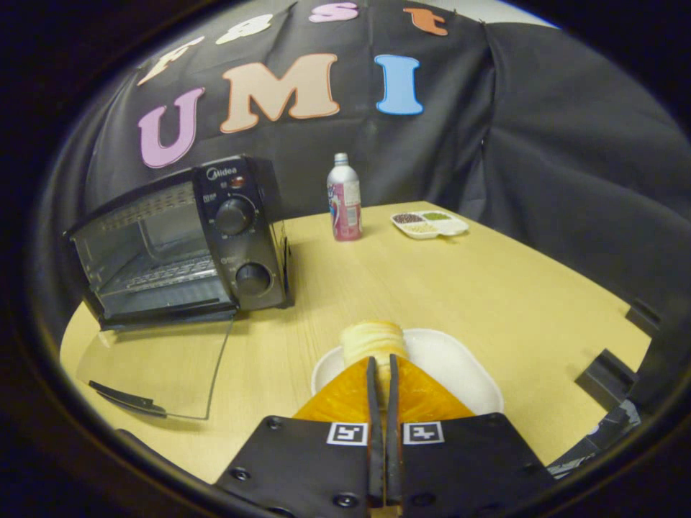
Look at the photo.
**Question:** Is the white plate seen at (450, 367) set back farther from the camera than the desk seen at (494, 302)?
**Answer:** No.

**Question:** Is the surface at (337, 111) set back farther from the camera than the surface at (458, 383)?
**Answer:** Yes.

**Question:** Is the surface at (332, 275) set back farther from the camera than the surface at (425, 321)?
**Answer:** Yes.

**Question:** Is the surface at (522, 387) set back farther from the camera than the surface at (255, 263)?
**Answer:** No.

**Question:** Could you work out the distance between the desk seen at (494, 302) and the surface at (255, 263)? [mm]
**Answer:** 288

